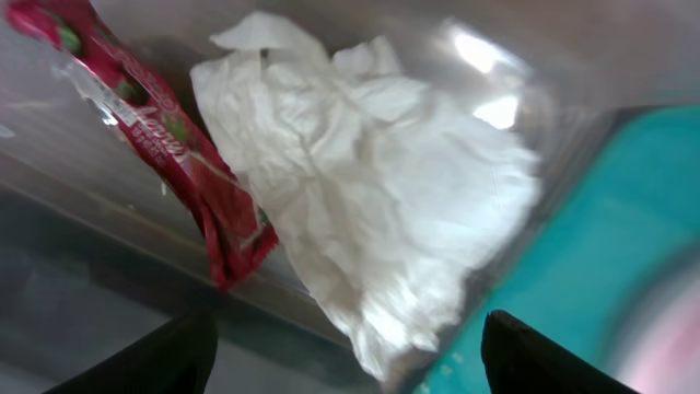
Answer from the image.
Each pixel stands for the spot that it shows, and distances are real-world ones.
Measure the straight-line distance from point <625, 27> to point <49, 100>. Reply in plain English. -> The distance of point <625, 27> from point <49, 100> is about 288 mm.
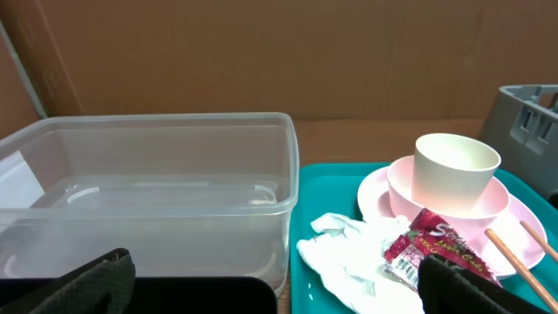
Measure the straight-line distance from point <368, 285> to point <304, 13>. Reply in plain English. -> The distance of point <368, 285> from point <304, 13> is about 447 mm.
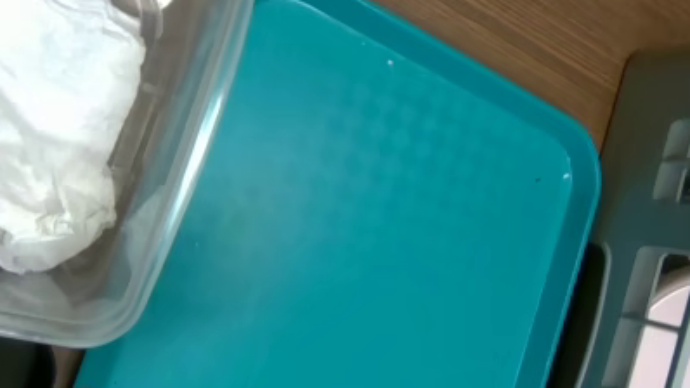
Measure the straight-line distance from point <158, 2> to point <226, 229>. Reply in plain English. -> The distance of point <158, 2> from point <226, 229> is about 123 mm.
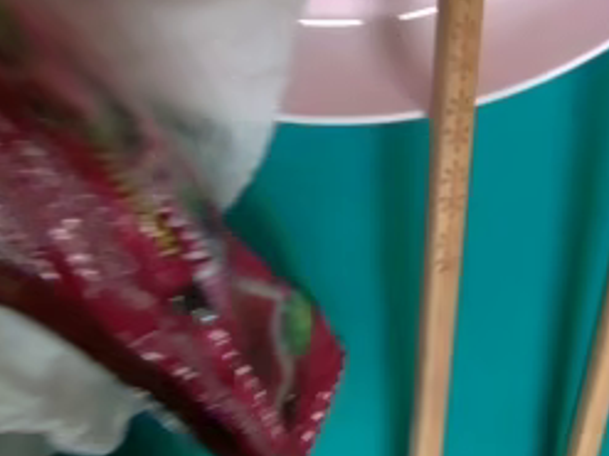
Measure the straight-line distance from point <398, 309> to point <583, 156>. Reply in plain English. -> The distance of point <398, 309> from point <583, 156> is about 54 mm.
